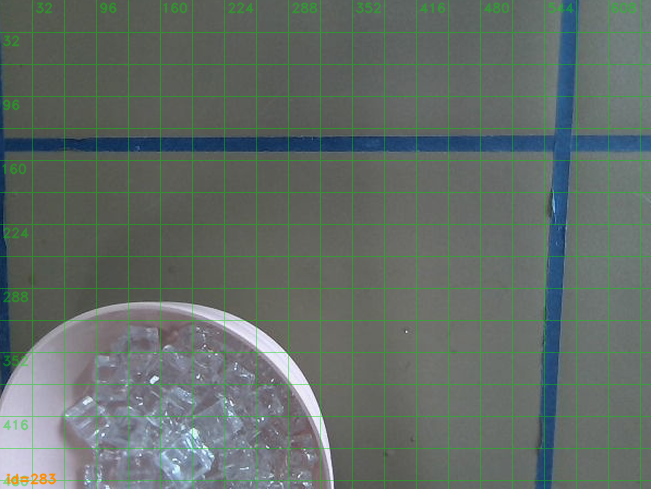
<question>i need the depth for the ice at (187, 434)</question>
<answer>30.9 cm</answer>
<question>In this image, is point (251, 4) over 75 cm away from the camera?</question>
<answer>no</answer>
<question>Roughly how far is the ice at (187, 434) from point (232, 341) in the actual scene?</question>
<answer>6.2 cm</answer>
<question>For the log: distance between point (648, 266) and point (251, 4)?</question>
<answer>31.4 cm</answer>
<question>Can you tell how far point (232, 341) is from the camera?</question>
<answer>31.9 cm</answer>
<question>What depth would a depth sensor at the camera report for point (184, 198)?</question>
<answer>36.4 cm</answer>
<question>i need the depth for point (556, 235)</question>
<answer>32.8 cm</answer>
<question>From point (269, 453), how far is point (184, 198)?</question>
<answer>18.4 cm</answer>
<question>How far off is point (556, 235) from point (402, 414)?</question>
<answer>16.0 cm</answer>
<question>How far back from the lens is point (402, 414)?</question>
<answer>35.5 cm</answer>
